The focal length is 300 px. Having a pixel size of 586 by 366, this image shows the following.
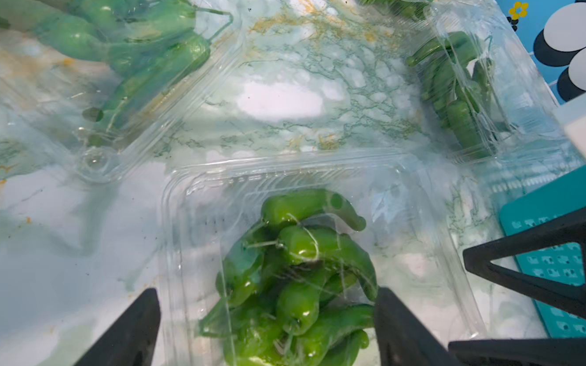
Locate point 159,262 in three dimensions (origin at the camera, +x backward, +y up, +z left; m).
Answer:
(-0.180, -0.044, 0.082)

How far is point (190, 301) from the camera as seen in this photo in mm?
184

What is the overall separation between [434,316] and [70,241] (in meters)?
0.274

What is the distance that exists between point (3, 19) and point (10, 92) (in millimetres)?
51

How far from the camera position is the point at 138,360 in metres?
0.087

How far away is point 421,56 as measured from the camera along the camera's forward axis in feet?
1.165

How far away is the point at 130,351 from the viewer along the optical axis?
0.261 ft

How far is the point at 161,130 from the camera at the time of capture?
0.650 feet

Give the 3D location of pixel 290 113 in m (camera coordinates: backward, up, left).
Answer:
(-0.260, 0.059, 0.003)

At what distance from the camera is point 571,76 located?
593mm

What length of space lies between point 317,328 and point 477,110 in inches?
10.82

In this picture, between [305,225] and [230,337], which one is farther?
[305,225]

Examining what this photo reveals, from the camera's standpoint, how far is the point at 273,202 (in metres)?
0.195

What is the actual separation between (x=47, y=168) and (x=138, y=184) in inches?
2.01

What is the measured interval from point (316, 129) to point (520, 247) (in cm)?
15.7

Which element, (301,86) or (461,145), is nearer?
(301,86)

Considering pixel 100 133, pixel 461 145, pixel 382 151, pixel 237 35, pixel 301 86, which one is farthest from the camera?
pixel 461 145

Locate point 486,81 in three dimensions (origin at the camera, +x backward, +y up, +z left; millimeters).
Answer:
(-330, 105, -205)

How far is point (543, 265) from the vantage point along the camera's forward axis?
32.2cm

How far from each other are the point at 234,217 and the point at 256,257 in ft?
0.137

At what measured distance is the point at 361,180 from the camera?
0.279 metres

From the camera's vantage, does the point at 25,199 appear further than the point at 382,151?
No

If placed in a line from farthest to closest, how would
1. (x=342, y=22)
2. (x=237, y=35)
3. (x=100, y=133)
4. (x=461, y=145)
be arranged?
(x=461, y=145), (x=342, y=22), (x=237, y=35), (x=100, y=133)
